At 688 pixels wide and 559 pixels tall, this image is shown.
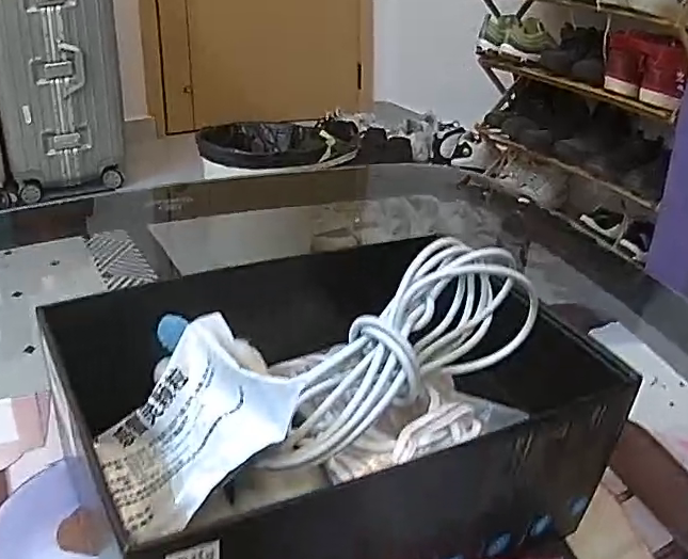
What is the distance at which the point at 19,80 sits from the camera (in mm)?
1563

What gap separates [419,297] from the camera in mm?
224

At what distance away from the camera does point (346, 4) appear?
251.5cm

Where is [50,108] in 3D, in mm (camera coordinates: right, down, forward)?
(-764, -501, 1636)

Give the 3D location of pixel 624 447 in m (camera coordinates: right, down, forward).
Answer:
(0.141, 0.072, 0.293)

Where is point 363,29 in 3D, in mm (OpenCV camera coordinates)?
(131, -1037, 2600)

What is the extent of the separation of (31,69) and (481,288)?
5.494 feet

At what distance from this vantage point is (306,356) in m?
0.274

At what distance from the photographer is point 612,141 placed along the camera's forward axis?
5.207 feet

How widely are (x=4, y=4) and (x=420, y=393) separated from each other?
170.5cm

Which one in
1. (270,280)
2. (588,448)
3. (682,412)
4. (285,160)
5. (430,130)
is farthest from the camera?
(430,130)

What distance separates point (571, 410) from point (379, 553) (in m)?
0.072

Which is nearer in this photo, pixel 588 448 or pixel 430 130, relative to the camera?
pixel 588 448

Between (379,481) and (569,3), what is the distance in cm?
161.6

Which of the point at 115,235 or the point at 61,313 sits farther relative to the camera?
the point at 115,235

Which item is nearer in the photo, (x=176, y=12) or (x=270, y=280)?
(x=270, y=280)

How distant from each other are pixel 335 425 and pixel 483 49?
1755mm

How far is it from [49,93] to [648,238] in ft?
5.168

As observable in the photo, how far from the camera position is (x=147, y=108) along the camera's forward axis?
7.532 ft

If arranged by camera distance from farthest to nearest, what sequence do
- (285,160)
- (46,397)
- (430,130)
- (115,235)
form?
(430,130) > (285,160) > (115,235) > (46,397)

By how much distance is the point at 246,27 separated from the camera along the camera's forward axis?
7.708ft

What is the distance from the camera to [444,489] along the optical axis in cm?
16.8

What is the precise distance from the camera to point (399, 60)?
100.47 inches
